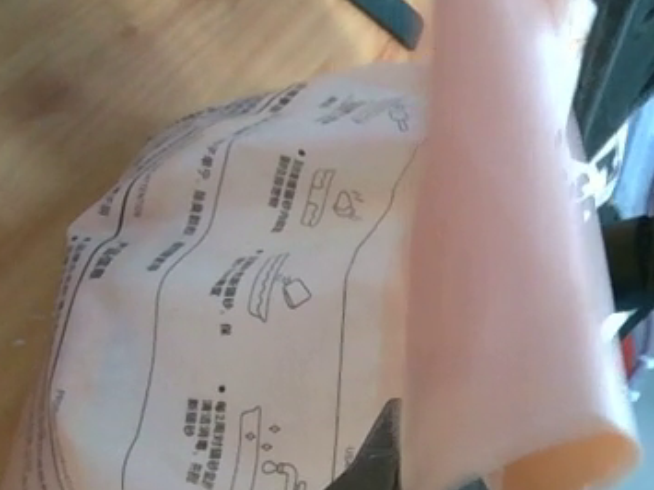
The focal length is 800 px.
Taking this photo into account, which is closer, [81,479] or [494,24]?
[494,24]

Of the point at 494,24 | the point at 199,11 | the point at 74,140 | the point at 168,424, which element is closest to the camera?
the point at 494,24

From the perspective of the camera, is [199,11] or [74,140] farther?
[199,11]

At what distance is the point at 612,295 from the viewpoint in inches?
20.48

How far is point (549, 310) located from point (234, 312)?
12.4 cm

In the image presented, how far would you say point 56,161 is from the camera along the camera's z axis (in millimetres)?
317

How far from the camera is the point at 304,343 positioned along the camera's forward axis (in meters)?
0.186

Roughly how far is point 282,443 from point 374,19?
34.0 centimetres

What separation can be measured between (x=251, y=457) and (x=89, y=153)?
18.1cm

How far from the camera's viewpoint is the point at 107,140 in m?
0.334

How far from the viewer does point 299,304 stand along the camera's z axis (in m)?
0.190

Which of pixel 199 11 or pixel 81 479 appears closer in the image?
pixel 81 479

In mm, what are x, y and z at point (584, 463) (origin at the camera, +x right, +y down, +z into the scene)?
(27, 23, 79)

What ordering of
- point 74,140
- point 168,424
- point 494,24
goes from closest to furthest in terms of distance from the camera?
point 494,24
point 168,424
point 74,140

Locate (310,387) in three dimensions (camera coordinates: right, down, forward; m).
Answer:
(-0.004, 0.033, 0.183)

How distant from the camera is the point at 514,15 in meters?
0.099

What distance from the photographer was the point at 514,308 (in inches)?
3.27

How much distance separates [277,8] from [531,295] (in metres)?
0.364

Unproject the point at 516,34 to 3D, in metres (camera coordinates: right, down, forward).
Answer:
(0.023, -0.025, 0.097)

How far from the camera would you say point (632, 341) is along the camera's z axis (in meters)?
0.599

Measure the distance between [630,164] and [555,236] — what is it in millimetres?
655

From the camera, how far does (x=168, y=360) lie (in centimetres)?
20.0
